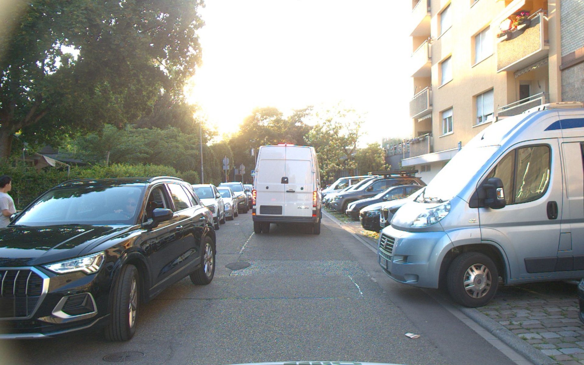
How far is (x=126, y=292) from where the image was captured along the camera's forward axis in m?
4.58

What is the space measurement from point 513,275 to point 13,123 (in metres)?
15.4

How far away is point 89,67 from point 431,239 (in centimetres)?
1114

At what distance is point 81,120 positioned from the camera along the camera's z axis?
17.0m

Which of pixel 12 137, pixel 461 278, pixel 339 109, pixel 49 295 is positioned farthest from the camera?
pixel 339 109

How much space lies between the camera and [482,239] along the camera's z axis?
6164 mm

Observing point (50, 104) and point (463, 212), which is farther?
point (50, 104)

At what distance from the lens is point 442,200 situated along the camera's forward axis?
21.6 feet

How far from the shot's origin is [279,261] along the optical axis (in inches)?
389

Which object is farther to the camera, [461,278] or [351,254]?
[351,254]

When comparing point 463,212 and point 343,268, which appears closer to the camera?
point 463,212

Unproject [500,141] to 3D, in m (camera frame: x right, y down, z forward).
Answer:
(2.73, -0.48, 6.58)

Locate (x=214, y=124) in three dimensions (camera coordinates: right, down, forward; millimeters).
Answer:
(-13262, -8538, 79511)

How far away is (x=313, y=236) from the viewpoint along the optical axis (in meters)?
14.4

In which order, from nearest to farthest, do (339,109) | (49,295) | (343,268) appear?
(49,295), (343,268), (339,109)

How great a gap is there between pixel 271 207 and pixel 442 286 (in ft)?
27.6

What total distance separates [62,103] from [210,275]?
1160 cm

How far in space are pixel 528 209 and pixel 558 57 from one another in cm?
1236

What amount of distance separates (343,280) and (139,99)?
14779 millimetres

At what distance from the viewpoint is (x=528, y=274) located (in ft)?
20.4

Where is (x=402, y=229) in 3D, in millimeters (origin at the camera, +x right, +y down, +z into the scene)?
(1508, 674, 6976)

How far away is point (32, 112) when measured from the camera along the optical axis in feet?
57.0

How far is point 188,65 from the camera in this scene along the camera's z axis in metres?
18.6
